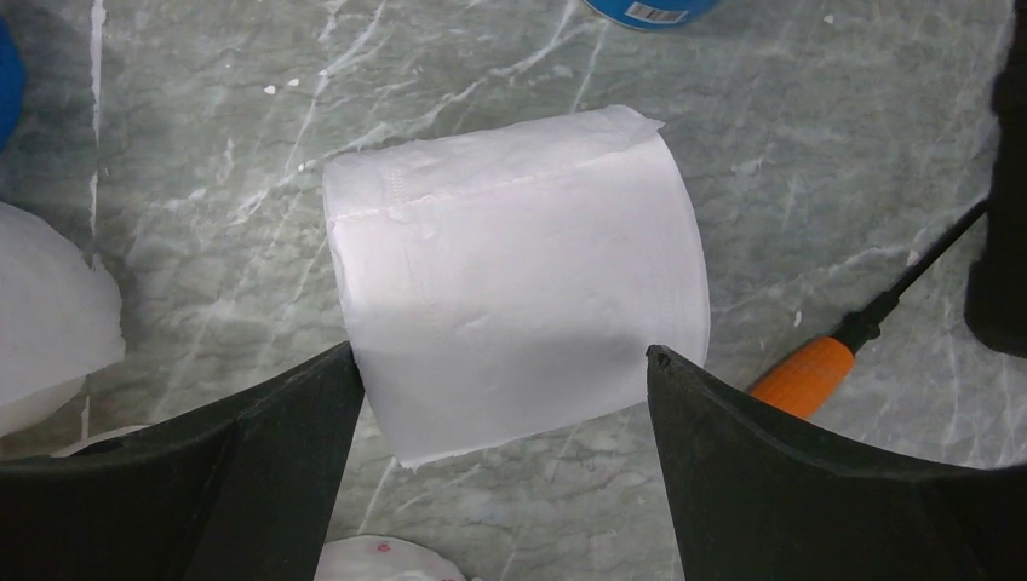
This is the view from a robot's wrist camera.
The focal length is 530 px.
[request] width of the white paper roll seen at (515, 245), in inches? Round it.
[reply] Roughly 4 inches.
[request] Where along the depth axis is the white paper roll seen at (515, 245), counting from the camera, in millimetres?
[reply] 141 millimetres.
